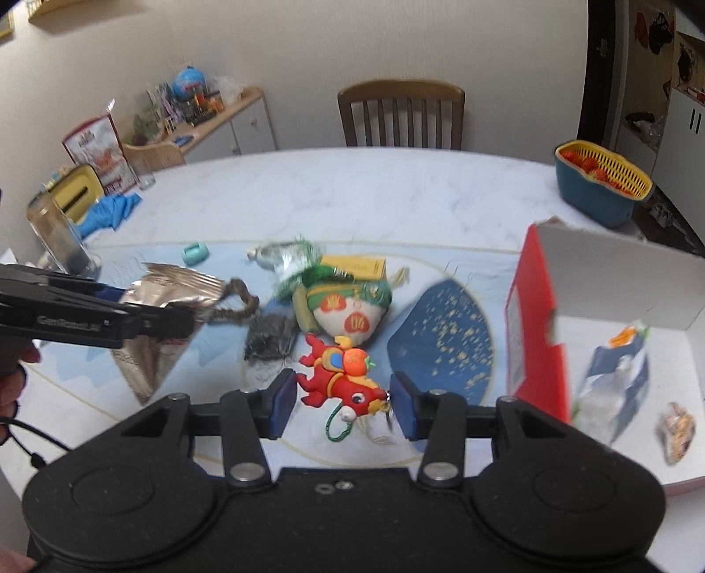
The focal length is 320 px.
camera depth of the red toy horse located at (341, 378) (meters)	0.139
depth at the blue fan located at (440, 339) (meters)	0.308
the open red box located at (535, 326) depth estimate (meters)	0.211
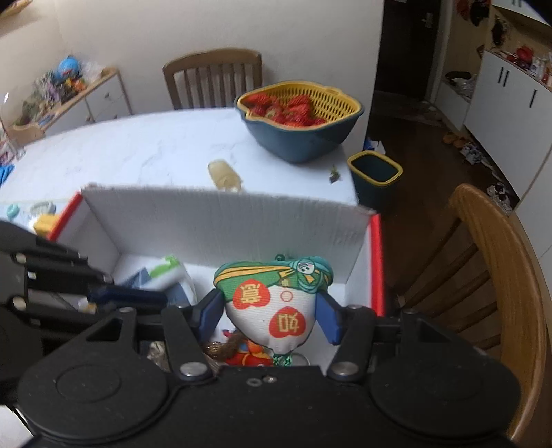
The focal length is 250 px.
camera depth of the point at (289, 79) (meters)	1.046
depth at the point at (268, 14) (meters)	0.797
the point at (205, 22) depth estimate (meters)	0.824
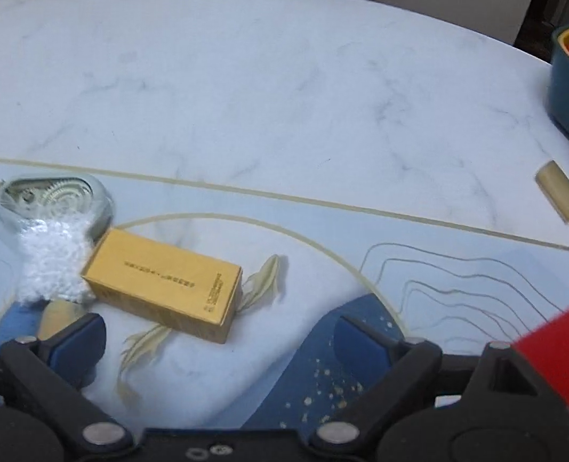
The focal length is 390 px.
camera depth of the yellow box located at (164, 284) (meters)	0.173
depth at the pale green correction-tape dispenser located at (55, 196) (meters)	0.212
the point at (93, 70) depth estimate (meters)	0.300
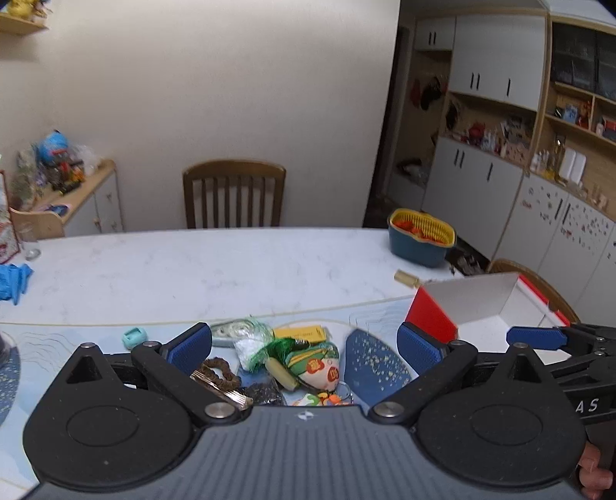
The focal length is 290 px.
camera depth of the clutter located at (292, 361) (meters)	0.336
depth at the point at (255, 192) (meters)	1.307
the point at (303, 81) depth estimate (meters)	1.140
